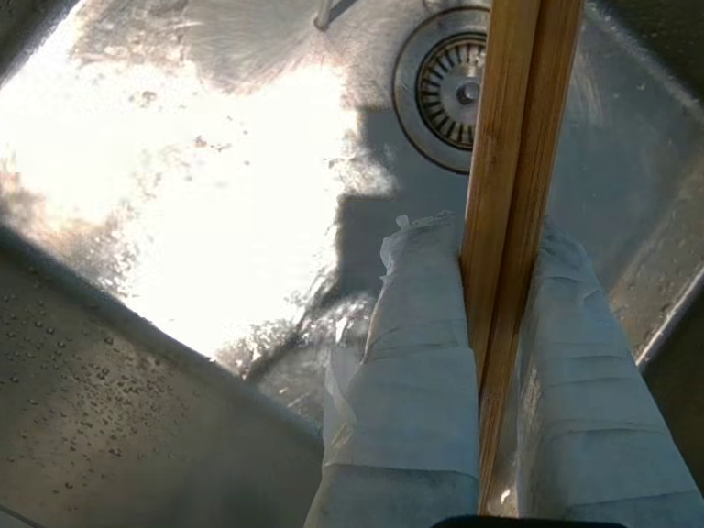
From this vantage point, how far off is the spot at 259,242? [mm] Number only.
416

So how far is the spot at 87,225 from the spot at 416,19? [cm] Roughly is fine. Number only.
26

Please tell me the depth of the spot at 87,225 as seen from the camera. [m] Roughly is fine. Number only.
0.40

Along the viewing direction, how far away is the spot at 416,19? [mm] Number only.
411

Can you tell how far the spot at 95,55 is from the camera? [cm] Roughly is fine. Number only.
40

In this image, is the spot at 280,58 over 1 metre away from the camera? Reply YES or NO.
NO

